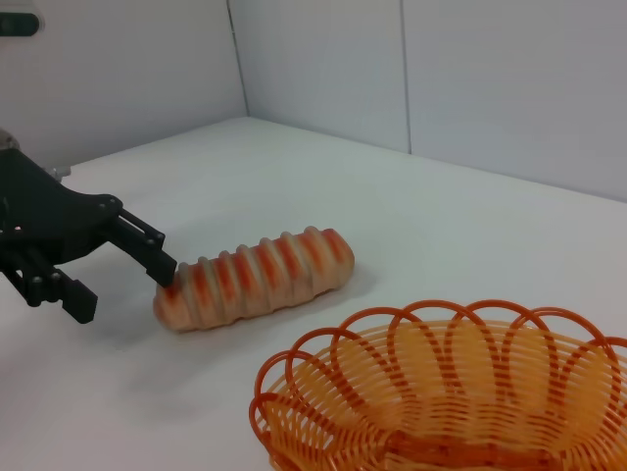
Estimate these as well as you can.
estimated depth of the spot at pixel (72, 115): 89.9 cm
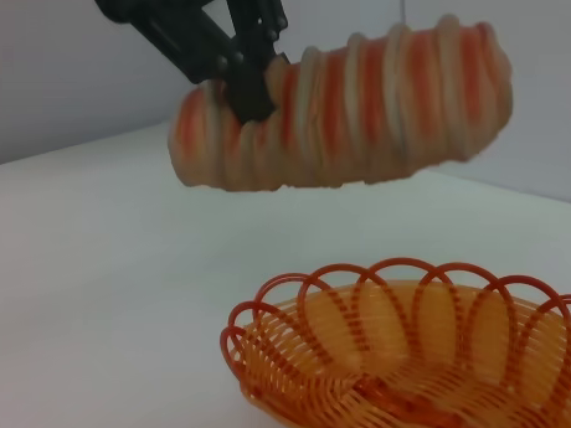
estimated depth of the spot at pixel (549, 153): 56.3 cm
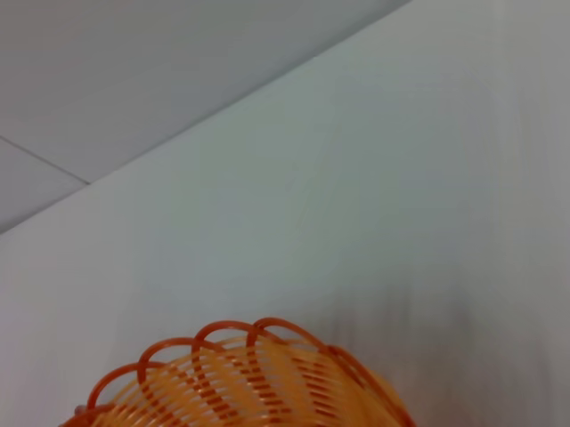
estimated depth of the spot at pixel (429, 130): 27.6 cm
